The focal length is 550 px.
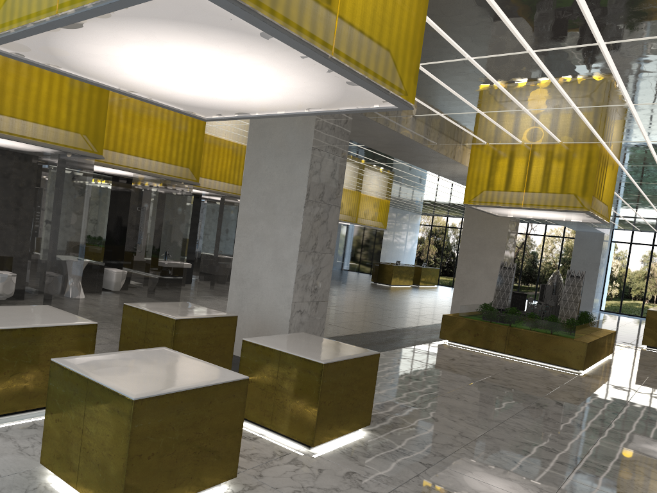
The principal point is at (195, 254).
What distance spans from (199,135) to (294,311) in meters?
8.08

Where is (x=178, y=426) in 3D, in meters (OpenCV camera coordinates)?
(-0.16, 1.54, 4.90)

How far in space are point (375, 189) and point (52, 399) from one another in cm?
2902

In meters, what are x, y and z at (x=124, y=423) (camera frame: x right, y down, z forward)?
(-0.60, 1.40, 4.55)

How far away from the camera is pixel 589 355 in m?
14.6

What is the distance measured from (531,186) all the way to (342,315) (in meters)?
7.52

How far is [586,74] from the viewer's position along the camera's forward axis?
30.0 ft

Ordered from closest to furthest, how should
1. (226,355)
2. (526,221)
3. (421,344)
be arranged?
1. (226,355)
2. (421,344)
3. (526,221)

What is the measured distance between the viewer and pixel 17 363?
21.7 feet

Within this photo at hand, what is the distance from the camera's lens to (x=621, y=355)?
18313 millimetres

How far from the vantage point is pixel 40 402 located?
689 centimetres

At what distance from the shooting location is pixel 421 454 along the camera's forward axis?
716 cm

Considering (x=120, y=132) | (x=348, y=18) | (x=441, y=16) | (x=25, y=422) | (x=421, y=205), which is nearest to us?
(x=348, y=18)

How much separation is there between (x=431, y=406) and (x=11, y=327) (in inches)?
281

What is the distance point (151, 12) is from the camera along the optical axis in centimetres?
407

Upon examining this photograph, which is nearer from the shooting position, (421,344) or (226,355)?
(226,355)

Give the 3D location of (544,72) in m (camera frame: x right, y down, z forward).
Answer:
(5.94, -3.09, 9.30)

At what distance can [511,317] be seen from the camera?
1562 centimetres

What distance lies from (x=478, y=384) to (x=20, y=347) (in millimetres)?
9666

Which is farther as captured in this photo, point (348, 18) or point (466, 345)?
point (466, 345)

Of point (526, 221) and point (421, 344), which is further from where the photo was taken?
point (526, 221)

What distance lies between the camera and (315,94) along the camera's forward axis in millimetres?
5793

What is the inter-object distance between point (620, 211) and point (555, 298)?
14.6 m
